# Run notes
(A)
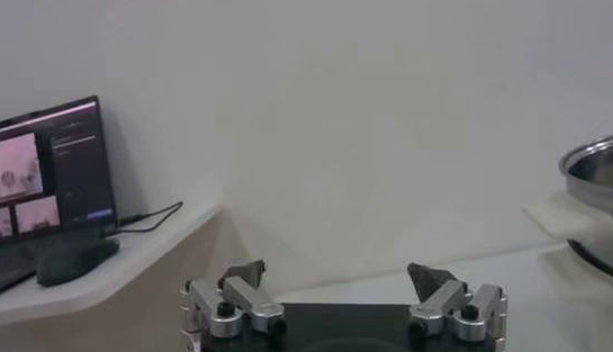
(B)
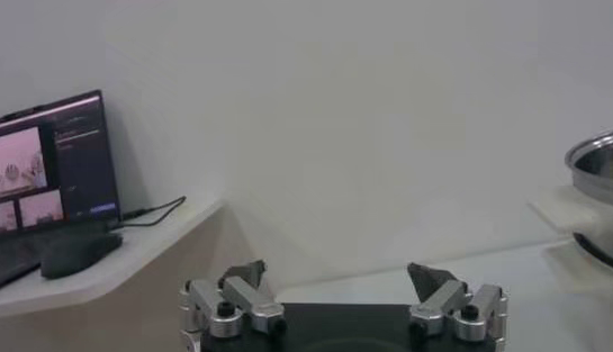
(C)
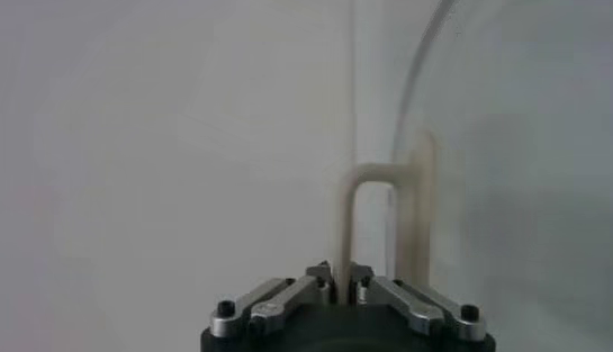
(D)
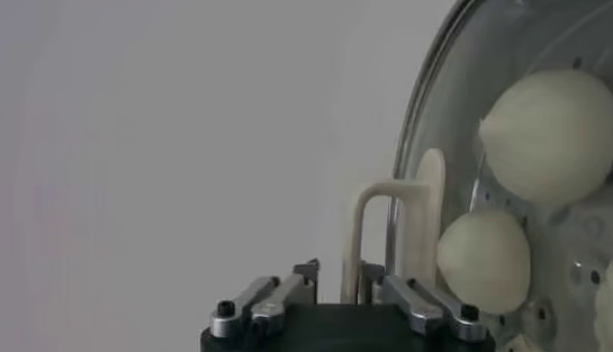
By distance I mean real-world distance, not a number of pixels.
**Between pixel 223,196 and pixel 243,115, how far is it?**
Close to 0.118 m.

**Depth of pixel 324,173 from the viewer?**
About 0.528 m from the camera.

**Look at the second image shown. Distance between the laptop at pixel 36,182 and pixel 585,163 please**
Best guess: 0.872 m.

